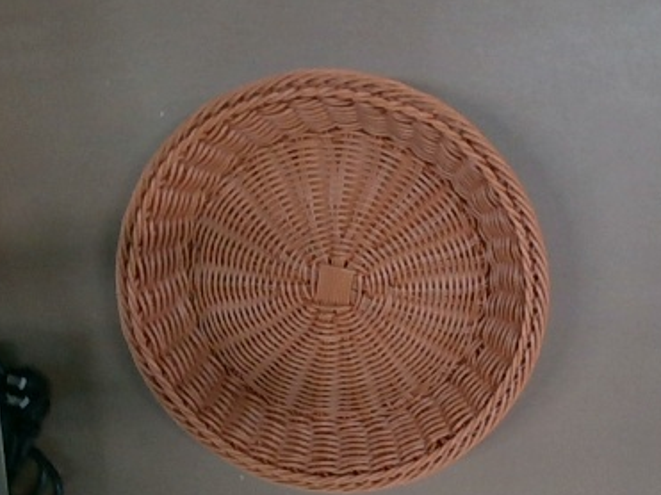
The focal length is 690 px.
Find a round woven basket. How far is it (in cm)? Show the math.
Location: (334, 278)
Opposite edges: (118, 281), (547, 281)
Size in the image = 547 − 118 = 429 px
True size ≈ 29.2 cm
Depth = focal length × true size / size in the image = 690 × 29.2 / 429 = 47.0 cm
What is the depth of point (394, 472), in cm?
50.7
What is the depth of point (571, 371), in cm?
53.6
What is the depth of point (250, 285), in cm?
51.4
